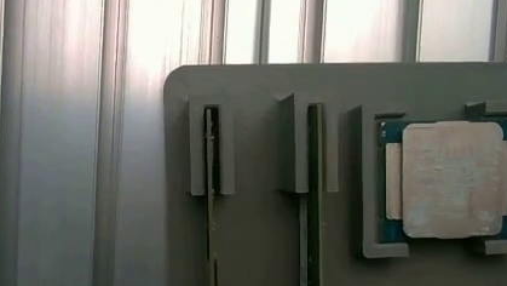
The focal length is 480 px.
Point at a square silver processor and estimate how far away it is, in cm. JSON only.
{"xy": [456, 187], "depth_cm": 17.6}
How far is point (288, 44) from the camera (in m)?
0.193
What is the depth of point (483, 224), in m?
0.177
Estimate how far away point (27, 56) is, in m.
0.191
